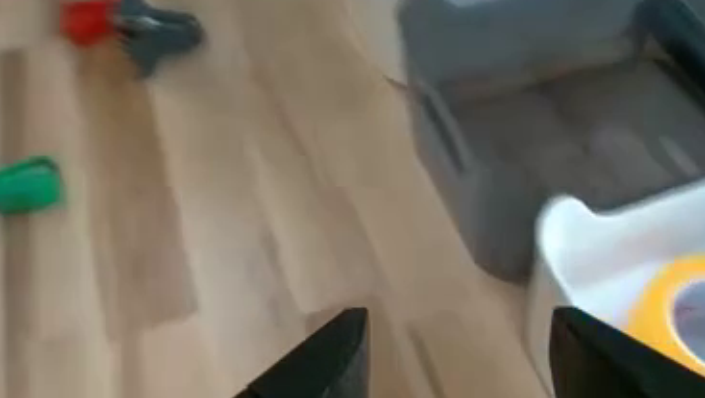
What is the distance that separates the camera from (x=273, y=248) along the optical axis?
318mm

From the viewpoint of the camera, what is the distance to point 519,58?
0.382 meters

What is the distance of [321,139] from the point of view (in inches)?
14.17

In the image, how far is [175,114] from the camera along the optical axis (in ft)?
1.237

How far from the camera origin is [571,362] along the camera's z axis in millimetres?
90

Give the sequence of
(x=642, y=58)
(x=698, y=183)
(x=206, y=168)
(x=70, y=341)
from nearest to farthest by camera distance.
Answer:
1. (x=698, y=183)
2. (x=70, y=341)
3. (x=206, y=168)
4. (x=642, y=58)

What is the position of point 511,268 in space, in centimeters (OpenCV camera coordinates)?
(7.7, 3.3, 29.1)

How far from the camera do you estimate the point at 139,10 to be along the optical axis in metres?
0.399

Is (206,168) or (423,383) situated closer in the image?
(423,383)

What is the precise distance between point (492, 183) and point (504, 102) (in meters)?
0.133

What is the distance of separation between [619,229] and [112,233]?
0.813ft

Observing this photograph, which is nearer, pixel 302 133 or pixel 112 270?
pixel 112 270

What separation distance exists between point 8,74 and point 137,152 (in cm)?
11.3

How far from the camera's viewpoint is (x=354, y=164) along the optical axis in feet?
1.143

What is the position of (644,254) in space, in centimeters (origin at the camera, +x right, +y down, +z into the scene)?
(13.9, 2.6, 28.1)

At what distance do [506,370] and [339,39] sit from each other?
0.239 m

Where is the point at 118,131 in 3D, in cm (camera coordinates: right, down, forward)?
(-13.3, -3.8, 37.2)

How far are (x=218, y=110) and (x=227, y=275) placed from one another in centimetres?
11.3

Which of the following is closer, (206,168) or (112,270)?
(112,270)

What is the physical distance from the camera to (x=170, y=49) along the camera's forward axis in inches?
15.72

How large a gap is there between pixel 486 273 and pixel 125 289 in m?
0.177

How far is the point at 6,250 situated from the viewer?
0.326m

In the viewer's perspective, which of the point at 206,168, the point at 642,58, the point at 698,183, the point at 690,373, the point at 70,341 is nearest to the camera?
the point at 690,373
